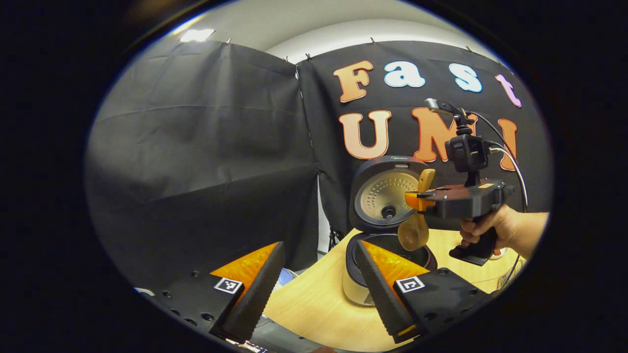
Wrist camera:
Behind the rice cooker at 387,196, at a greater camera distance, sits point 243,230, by 245 millimeters.
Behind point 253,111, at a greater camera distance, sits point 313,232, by 470 millimeters.
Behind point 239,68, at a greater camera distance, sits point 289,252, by 376 millimeters.
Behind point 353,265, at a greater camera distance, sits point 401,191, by 62 millimeters.
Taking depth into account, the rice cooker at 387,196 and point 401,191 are 43 millimeters apart.
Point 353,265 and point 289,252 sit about 807 millimeters from each other.
